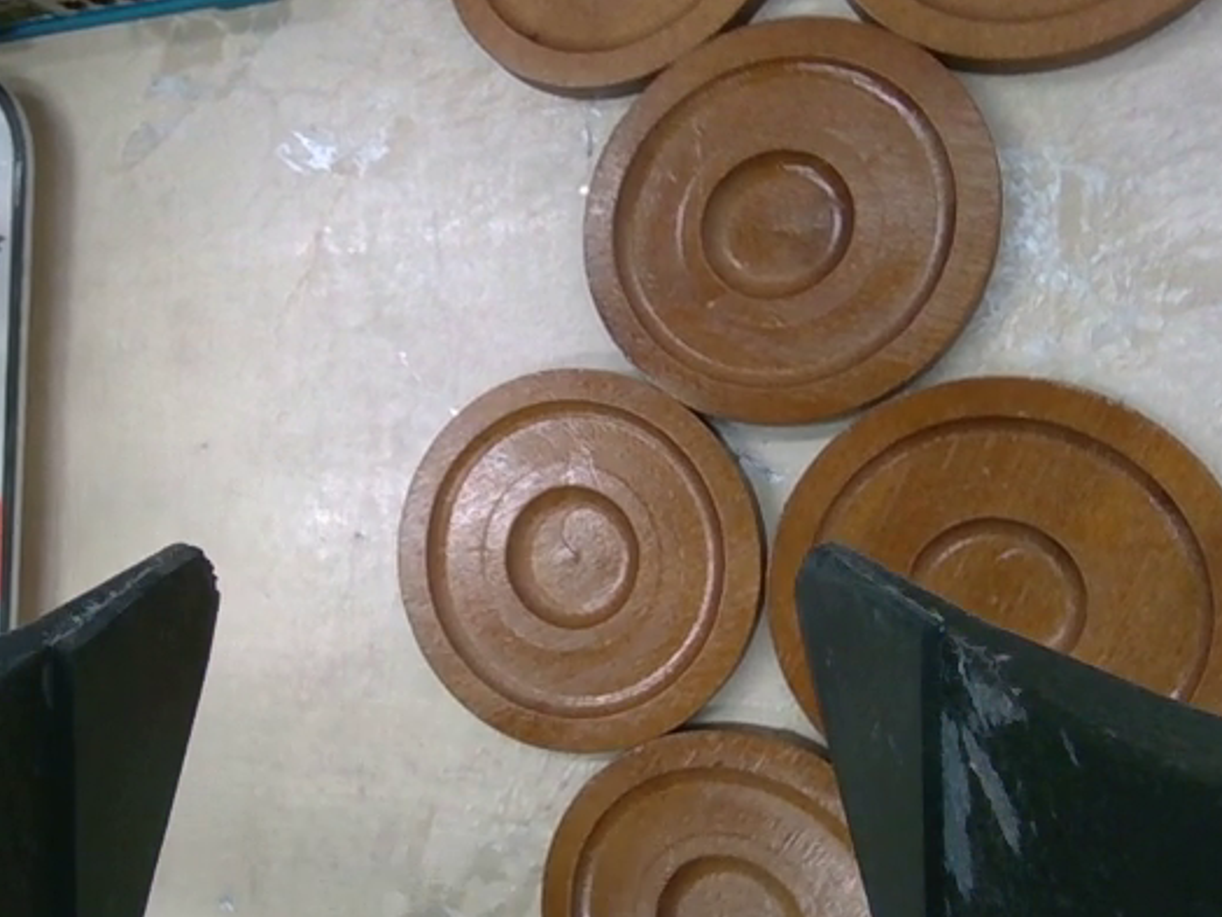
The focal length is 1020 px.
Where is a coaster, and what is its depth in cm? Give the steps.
Position in the image: (581, 535)
Endpoints: (580, 372), (580, 750)
Size in pixels = 750 - 372 = 378 px
Real size ≈ 10.7 cm
Distance from the camera = focal length × real size / size in pixels = 1020 × 10.7 / 378 = 28.9 cm
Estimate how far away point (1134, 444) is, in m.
0.233
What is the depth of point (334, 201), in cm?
34.1
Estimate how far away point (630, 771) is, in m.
0.281
